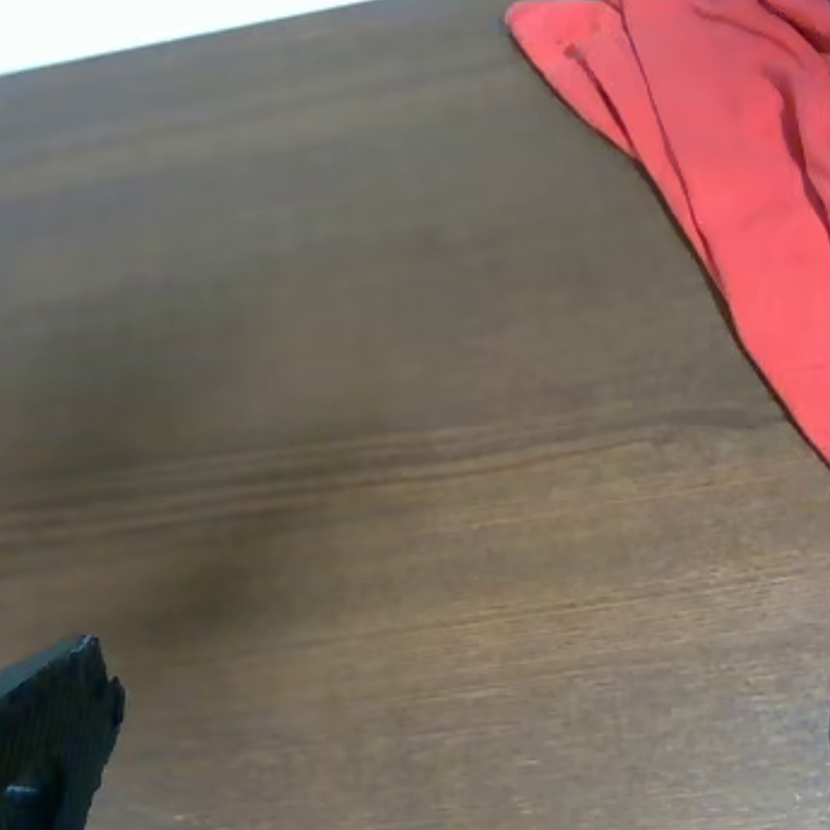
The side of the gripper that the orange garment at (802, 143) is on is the right.
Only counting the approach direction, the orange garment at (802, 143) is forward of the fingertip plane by 39.0 centimeters.
